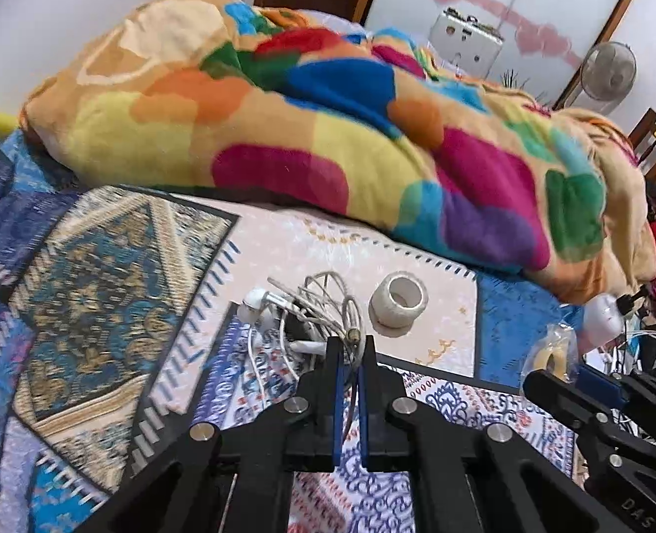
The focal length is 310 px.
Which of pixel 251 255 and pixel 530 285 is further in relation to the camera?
pixel 530 285

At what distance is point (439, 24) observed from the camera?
1.089 meters

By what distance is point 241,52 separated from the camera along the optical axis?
1.238 ft

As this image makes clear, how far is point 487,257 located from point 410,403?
274 mm

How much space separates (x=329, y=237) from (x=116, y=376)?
0.652ft

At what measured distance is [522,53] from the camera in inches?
50.54

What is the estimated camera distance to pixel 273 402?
0.578 ft

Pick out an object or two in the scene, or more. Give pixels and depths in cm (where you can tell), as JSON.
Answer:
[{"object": "patterned bedspread", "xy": [104, 297], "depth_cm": 18.8}, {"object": "white tape roll", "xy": [397, 302], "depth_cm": 21.6}, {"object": "tangled white earphone cable", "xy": [312, 307]}, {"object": "bunched colourful blanket", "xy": [352, 138], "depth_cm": 28.8}, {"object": "bag", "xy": [555, 354], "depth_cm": 12.5}]

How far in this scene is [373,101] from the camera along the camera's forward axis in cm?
31.3

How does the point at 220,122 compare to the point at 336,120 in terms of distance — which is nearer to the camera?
the point at 220,122

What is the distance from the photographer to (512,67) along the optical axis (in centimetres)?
138.0

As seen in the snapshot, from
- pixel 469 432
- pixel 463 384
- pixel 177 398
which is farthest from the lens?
pixel 463 384

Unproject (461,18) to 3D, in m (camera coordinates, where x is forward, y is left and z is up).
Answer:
(1.059, -0.650, 1.288)

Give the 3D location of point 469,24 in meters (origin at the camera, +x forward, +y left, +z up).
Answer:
(1.044, -0.682, 1.235)

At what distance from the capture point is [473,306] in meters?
0.246

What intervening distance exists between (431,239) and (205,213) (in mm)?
223

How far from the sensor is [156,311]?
0.192 metres

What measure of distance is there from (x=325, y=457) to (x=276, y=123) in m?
0.283
